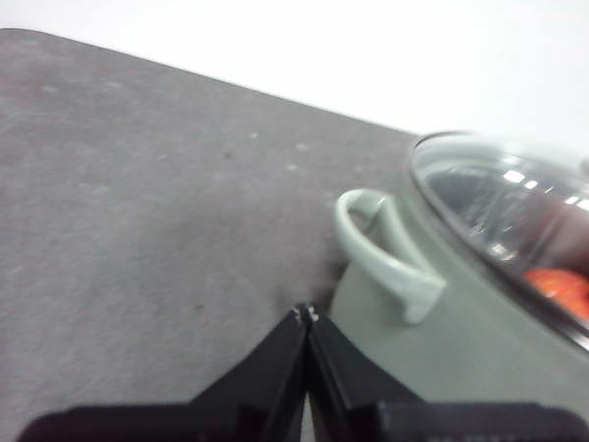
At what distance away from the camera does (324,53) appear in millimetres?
724

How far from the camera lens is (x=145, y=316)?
0.279 meters

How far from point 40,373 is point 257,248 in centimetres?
18.1

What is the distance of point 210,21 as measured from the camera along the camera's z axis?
69.2cm

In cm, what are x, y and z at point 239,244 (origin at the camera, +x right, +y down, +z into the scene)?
(-4.5, 2.0, 37.0)

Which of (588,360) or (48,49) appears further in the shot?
(48,49)

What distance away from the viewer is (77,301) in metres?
0.275

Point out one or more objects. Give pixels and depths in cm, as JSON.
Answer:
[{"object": "pumpkin", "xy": [565, 290], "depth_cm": 28.3}]

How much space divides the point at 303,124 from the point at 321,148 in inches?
3.23

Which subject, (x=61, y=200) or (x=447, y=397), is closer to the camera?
(x=447, y=397)

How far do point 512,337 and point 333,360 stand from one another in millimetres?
95

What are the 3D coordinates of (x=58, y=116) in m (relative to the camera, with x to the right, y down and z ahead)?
(-0.242, -0.108, 0.473)

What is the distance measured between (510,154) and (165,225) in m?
0.265

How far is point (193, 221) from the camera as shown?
38.1 cm

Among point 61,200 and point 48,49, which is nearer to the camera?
point 61,200

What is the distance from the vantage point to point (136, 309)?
0.282 metres

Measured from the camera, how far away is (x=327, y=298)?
0.343 metres

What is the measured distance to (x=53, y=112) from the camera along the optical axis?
18.84 inches
